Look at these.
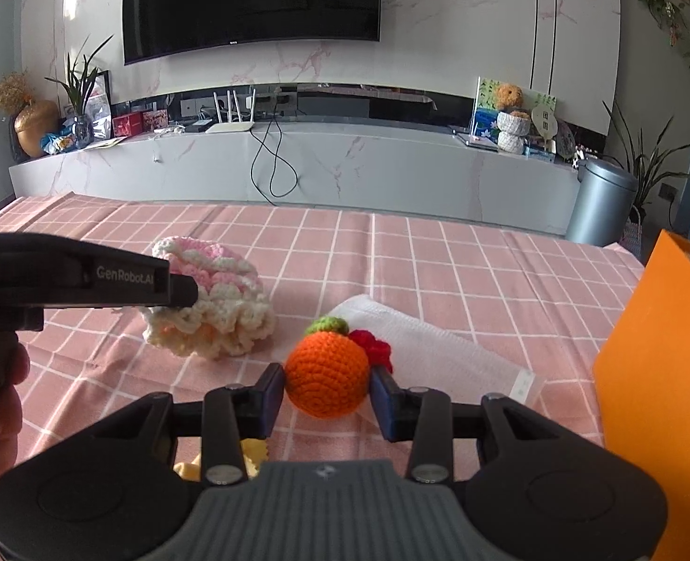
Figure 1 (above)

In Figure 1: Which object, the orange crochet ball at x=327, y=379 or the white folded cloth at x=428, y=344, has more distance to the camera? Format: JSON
{"value": "white folded cloth"}

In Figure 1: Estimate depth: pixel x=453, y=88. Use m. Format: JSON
{"value_m": 1.312}

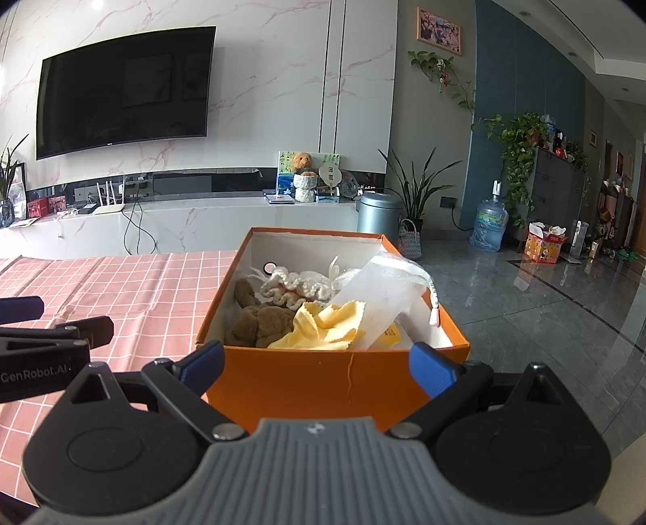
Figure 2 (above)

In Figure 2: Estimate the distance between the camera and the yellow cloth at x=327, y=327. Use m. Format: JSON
{"value_m": 0.274}

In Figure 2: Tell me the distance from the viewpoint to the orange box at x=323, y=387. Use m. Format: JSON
{"value_m": 0.221}

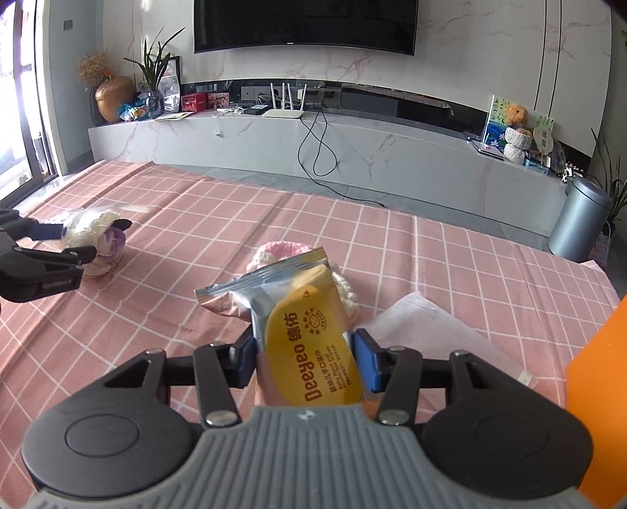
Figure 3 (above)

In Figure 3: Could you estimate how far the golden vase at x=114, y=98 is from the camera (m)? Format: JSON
{"value_m": 1.443}

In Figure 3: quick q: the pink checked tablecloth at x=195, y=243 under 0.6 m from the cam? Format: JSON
{"value": true}

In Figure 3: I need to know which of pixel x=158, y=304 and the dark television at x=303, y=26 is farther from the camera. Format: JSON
{"value": "dark television at x=303, y=26"}

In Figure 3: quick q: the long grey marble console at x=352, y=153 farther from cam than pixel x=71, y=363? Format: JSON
{"value": true}

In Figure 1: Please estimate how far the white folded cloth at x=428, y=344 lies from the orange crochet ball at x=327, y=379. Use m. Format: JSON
{"value_m": 0.115}

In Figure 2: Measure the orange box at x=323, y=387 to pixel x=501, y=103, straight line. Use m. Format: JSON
{"value_m": 2.835}

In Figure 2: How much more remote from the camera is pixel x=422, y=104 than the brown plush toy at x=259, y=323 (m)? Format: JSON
{"value_m": 1.570}

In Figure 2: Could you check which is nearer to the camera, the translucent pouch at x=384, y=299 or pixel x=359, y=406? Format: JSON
{"value": "pixel x=359, y=406"}

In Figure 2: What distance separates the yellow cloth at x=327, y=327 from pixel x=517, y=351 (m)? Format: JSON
{"value_m": 1.153}

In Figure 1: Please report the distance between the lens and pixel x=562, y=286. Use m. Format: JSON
{"value_m": 0.298}

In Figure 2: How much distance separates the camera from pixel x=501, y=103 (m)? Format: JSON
{"value_m": 1.982}

